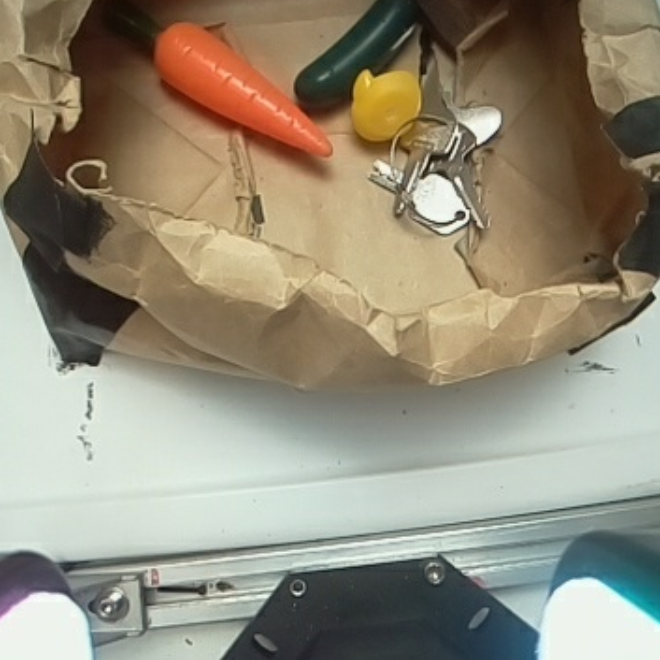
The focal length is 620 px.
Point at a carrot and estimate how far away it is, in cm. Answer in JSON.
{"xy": [240, 86], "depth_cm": 28.4}
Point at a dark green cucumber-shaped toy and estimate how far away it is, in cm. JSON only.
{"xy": [356, 43], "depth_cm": 28.7}
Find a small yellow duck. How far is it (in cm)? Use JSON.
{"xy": [387, 103], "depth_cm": 28.1}
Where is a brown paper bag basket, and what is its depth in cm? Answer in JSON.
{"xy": [290, 298], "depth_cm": 19.0}
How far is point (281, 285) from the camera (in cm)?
19.1
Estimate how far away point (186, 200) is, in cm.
30.0
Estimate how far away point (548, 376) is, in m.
0.30
